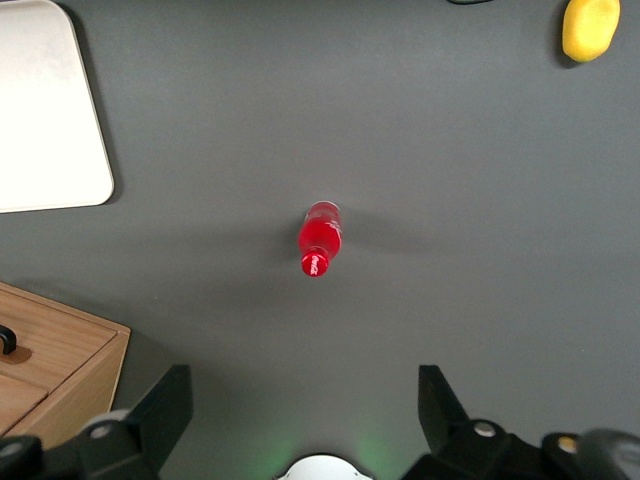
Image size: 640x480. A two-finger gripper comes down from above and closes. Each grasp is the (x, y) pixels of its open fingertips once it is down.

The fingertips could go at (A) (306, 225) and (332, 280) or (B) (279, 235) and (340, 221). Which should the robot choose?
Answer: A

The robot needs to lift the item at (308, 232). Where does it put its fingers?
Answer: [[297, 265], [338, 256]]

